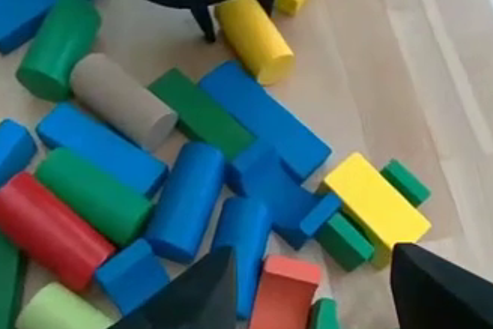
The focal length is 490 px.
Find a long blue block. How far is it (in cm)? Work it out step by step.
Pixel: (230, 86)
Edge pixels: (215, 67), (316, 167)
Span in the image = sqrt((316 - 215)**2 + (167 - 67)**2) = 142 px
Actual span ~ 9.2 cm
Distance = focal length * actual span / span in the image = 490 * 9.2 / 142 = 31.7 cm
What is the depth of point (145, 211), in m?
0.26
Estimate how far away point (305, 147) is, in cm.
29.8
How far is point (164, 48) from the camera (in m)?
0.33
